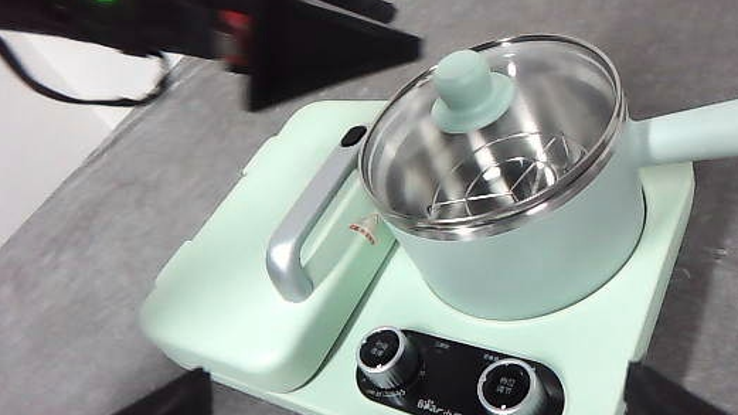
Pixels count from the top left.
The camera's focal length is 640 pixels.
The gripper needs to line up with the lid seen at (502,129); what side-to-side move does that take? Report lengths in cm. 4.6 centimetres to the right
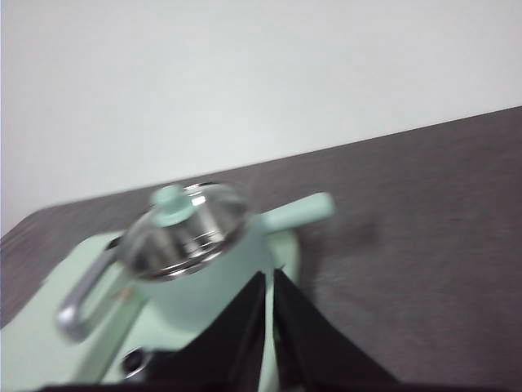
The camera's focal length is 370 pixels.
The gripper needs to line up with the lid; what side-to-side move does that take? Report lengths in cm. 8.2 centimetres to the left
